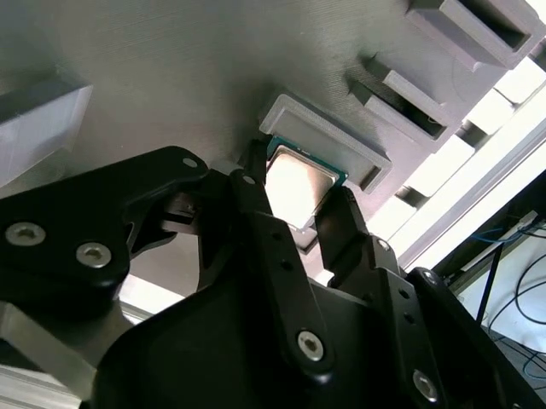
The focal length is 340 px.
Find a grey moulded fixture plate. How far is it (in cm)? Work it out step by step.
Location: (291, 118)
Opposite edges: (266, 106), (385, 176)
Size in pixels = √((385 − 266)² + (176 − 106)²) = 138 px
Real size ≈ 5.9 cm
Distance = focal length × real size / size in pixels = 340 × 5.9 / 138 = 14.5 cm
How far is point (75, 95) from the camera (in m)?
0.136
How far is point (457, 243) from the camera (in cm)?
18.8
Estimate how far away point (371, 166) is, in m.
0.146
